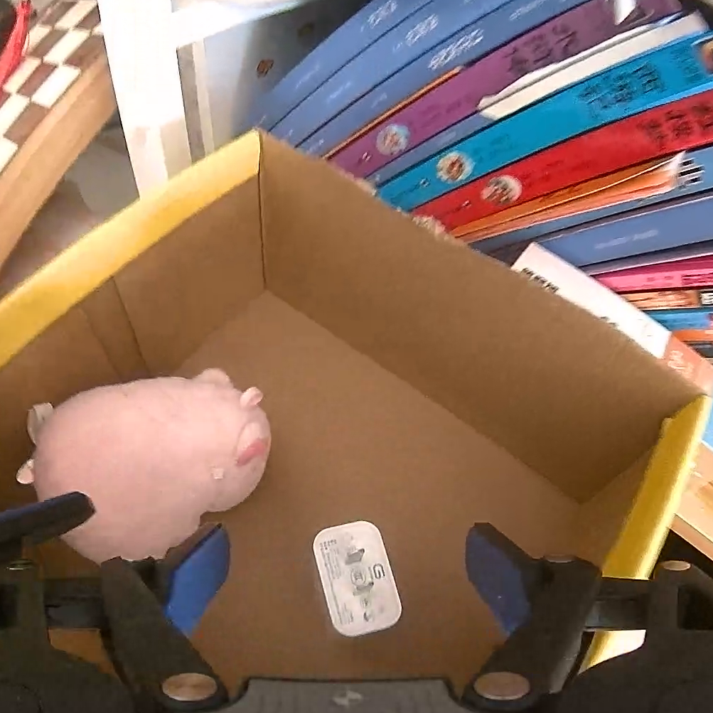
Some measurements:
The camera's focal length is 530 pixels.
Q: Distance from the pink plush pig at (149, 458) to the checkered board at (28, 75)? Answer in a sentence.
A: As the crow flies, the checkered board at (28, 75) to the pink plush pig at (149, 458) is 30.0cm.
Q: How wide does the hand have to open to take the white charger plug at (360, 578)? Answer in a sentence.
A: A grasp on the white charger plug at (360, 578) requires a jaw opening of about 2.8cm.
